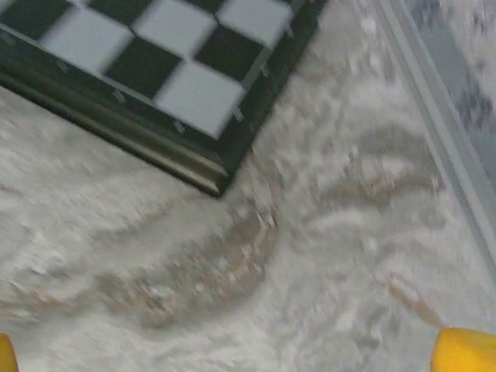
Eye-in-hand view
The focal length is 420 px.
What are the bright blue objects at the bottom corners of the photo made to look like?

They're yellow-orange, not blue; they look like gripper fingertips.

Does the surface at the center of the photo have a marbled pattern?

Yes, it does.

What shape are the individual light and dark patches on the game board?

The patches are square.

Is the checkerboard near (143, 52) located on the left relative to the gripper in this image?

Yes.

Tell me whether the jaws would still fall short of the checkerboard near (143, 52) once pushed 9 cm along their axis.

Yes.

